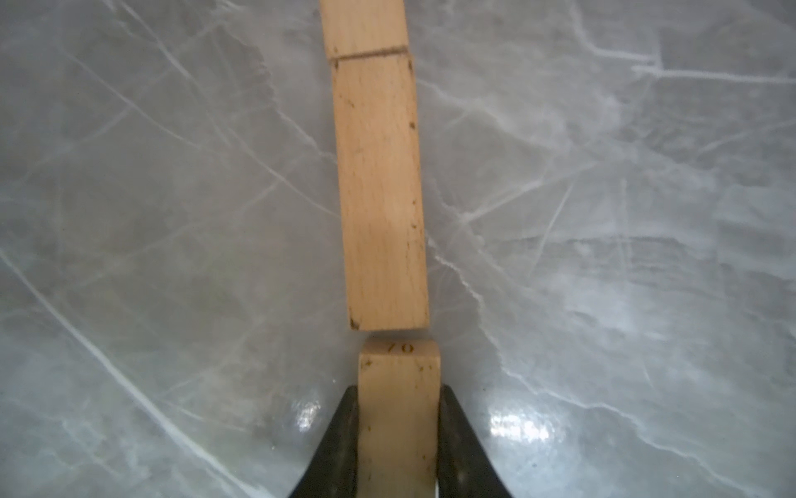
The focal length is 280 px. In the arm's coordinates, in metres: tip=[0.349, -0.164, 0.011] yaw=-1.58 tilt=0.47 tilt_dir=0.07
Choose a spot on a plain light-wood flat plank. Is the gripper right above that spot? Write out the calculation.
Plain light-wood flat plank: pixel (399, 366)
Going straight down, the gripper lands at: (396, 403)
Gap right in the image ≈ 0.001 m
Gap up in the image ≈ 0.016 m
Image right, in the arm's axes = (cos(yaw), sin(yaw)) = (cos(-1.58), sin(-1.58)) = (-0.009, -1.000)
Image up, in the arm's axes = (-sin(yaw), cos(yaw)) = (1.000, -0.009)
Move = gap right × image right + gap up × image up = 0.001 × (-0.009, -1.000) + 0.016 × (1.000, -0.009) = (0.016, -0.001) m
New position = tip + move = (0.349, -0.164) + (0.016, -0.001) = (0.365, -0.165) m
Length of the move = √(0.016² + (-0.001)²) = 0.016 m
Lined up (within 0.02 m)? 0.016 < 0.02, so yes
